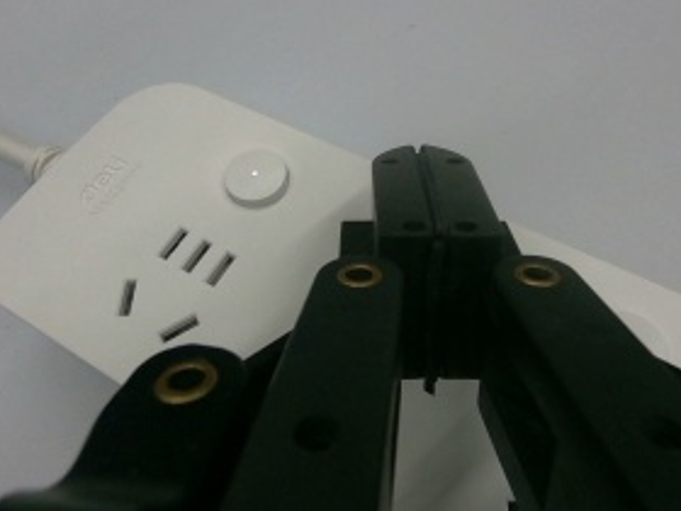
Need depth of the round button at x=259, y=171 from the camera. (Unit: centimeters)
12.2
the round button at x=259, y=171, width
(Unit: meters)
0.015
